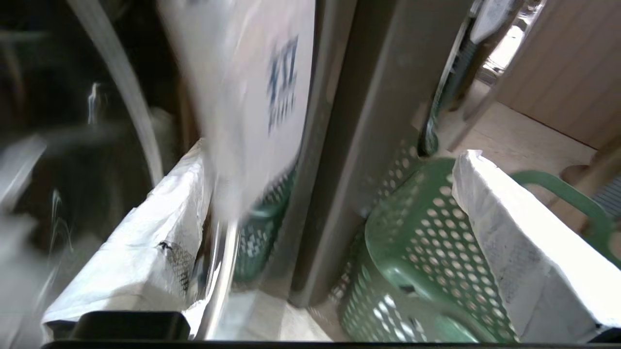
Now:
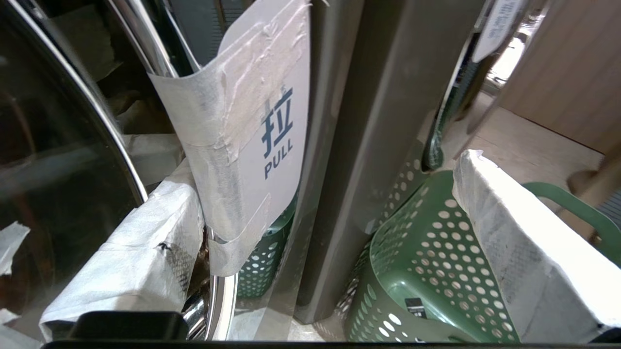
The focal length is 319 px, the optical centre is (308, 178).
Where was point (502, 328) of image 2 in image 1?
[491, 314]
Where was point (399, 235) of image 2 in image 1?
[393, 221]
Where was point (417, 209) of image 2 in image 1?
[412, 196]
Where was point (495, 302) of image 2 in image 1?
[486, 289]
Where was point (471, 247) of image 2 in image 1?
[464, 234]
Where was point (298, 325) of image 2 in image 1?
[292, 309]
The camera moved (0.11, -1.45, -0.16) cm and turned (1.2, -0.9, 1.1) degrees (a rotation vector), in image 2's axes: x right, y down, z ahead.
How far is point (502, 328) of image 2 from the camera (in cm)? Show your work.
Same point in image 1: (491, 314)
Lens distortion: small
Without the rotation = (491, 314) rotated by (-1.2, 0.9, -1.1) degrees = (502, 320)
Disparity in y = 320 - 328 = -8 px, too small to triangulate
Estimated depth ≈ 56.3 cm
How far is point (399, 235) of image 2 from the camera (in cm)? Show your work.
Same point in image 1: (393, 221)
Lens distortion: small
Without the rotation = (393, 221) rotated by (-1.2, 0.9, -1.1) degrees = (400, 226)
Disparity in y = 226 - 235 = -9 px, too small to triangulate
Estimated depth ≈ 59.1 cm
